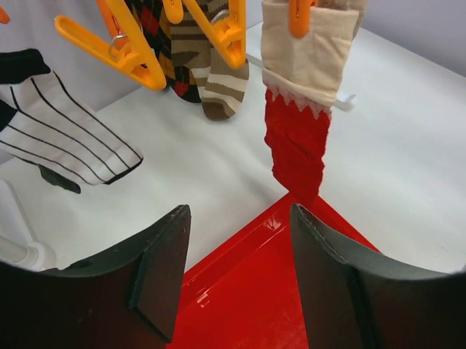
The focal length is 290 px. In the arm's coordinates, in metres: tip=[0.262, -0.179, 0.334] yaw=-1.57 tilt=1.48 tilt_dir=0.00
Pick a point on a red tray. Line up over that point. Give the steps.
Red tray: pixel (240, 303)
Going straight down, the gripper lands at: (249, 313)
Gap right in the image ~ -0.012 m
Gap up in the image ~ 0.013 m
Image right, in the arm's axes = (cos(yaw), sin(yaw)) = (cos(-1.57), sin(-1.57)) = (0.001, -1.000)
Image up, in the arm's axes = (-sin(yaw), cos(yaw)) = (1.000, 0.001)
Move = gap right * image right + gap up * image up = -0.012 * (0.001, -1.000) + 0.013 * (1.000, 0.001) = (0.013, 0.012) m
New position = tip + move = (0.262, -0.179) + (0.013, 0.012) = (0.275, -0.167) m
Length of the move = sqrt(0.013**2 + 0.012**2) = 0.018 m
Already lined up (within 0.02 m)? 0.018 < 0.02, so yes
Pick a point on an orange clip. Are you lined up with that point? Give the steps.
Orange clip: pixel (300, 30)
Going straight down, the gripper lands at: (249, 313)
Gap right in the image ~ 0.046 m
Gap up in the image ~ 0.137 m
Image right, in the arm's axes = (cos(yaw), sin(yaw)) = (cos(-1.57), sin(-1.57)) = (0.001, -1.000)
Image up, in the arm's axes = (-sin(yaw), cos(yaw)) = (1.000, 0.001)
Move = gap right * image right + gap up * image up = 0.046 * (0.001, -1.000) + 0.137 * (1.000, 0.001) = (0.137, -0.046) m
New position = tip + move = (0.262, -0.179) + (0.137, -0.046) = (0.399, -0.225) m
Length of the move = sqrt(0.137**2 + (-0.046)**2) = 0.145 m
Lined up (within 0.02 m)? 0.145 >= 0.02, so no
